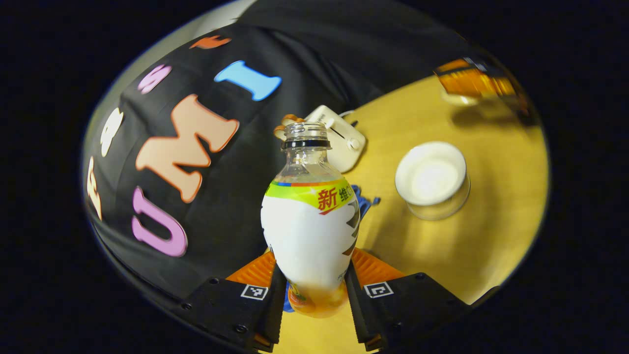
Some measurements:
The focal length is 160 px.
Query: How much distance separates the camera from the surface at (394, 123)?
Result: 0.40 m
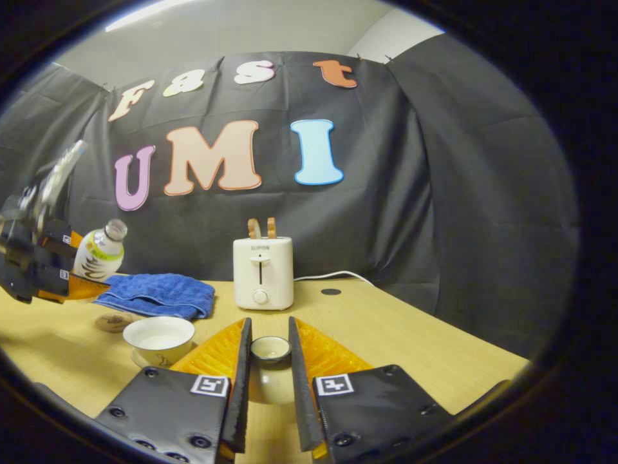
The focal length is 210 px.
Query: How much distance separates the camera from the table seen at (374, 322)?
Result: 0.36 m
